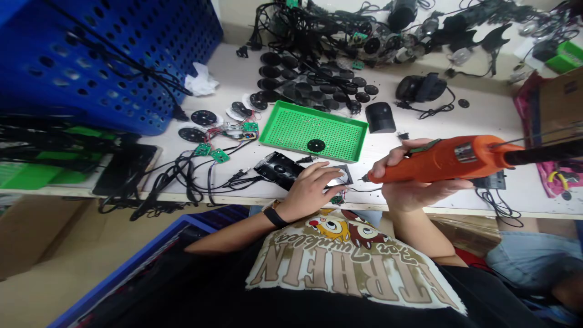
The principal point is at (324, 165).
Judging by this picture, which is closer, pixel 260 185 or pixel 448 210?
pixel 260 185

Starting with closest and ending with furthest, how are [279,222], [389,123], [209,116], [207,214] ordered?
1. [279,222]
2. [209,116]
3. [389,123]
4. [207,214]

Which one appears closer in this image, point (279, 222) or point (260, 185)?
point (279, 222)

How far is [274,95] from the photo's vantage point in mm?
396

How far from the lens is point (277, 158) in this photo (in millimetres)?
331

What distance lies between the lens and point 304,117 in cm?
38.9

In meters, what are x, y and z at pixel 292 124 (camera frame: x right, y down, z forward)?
(-0.084, -0.142, 0.381)

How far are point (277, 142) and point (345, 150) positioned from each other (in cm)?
17.6

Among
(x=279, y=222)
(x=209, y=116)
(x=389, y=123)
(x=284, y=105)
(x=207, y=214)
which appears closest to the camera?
(x=279, y=222)

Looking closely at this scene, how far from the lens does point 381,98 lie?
0.454 metres

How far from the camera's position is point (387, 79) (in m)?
0.470

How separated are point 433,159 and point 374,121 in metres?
0.319

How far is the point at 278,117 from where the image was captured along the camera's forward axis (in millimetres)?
379

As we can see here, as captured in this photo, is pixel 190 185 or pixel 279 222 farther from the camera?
pixel 190 185

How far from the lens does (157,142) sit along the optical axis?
1.101 ft

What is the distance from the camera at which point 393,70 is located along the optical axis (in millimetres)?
480

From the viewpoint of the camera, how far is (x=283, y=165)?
13.65 inches

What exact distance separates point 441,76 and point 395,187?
628 mm

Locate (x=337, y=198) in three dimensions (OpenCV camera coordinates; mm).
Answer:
(30, 107, 355)

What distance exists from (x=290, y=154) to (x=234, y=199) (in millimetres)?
185

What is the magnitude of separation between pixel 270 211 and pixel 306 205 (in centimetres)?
6.9

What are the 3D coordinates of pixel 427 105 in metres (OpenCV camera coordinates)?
(0.334, -0.262, 0.482)

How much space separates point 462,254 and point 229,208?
1.300 meters
